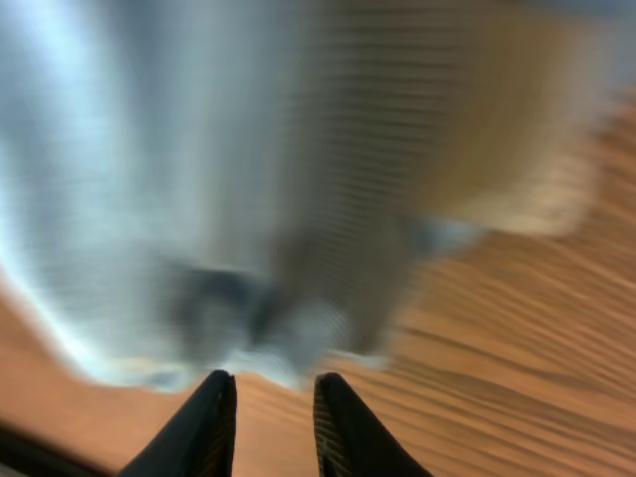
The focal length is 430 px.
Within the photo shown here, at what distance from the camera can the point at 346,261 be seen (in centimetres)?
11.8

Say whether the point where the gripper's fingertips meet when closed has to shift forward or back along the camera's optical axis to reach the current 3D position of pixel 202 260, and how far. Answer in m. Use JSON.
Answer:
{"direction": "forward", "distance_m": 0.031}

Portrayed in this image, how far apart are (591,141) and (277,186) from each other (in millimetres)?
67

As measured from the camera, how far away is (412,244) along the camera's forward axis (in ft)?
0.369

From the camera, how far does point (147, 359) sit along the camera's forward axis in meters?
0.159

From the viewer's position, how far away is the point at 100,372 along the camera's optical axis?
0.171m

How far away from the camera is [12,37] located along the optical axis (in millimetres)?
95

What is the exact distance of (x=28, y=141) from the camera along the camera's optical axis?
111mm

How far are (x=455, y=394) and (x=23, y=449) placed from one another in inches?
9.19

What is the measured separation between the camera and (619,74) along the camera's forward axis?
0.084 meters

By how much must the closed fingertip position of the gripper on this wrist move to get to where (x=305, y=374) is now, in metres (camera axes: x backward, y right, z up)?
(-0.054, 0.006, -0.012)

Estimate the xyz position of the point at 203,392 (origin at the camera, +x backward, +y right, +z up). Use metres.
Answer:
(-0.078, -0.021, -0.029)

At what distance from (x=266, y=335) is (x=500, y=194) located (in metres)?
0.081

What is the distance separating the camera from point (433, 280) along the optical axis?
0.119 m

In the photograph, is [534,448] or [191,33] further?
[534,448]

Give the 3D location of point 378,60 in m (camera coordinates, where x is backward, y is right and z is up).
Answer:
(-0.087, 0.012, 0.036)

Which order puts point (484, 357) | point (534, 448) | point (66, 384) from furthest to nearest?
1. point (66, 384)
2. point (534, 448)
3. point (484, 357)

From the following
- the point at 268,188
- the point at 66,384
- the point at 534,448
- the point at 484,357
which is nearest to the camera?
the point at 268,188

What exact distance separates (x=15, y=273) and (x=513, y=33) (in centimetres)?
16.6

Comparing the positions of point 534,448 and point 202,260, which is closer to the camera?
point 202,260

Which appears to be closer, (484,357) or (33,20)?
(33,20)

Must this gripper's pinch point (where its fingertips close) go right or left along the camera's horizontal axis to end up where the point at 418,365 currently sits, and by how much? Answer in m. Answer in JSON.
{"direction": "right", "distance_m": 0.041}

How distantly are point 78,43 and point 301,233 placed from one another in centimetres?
7.0

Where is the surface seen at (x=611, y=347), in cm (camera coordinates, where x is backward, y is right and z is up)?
(-12.2, 7.7, -2.9)

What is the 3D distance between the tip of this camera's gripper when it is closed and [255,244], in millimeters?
42

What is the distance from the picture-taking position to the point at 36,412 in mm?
208

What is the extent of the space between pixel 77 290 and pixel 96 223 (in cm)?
3.5
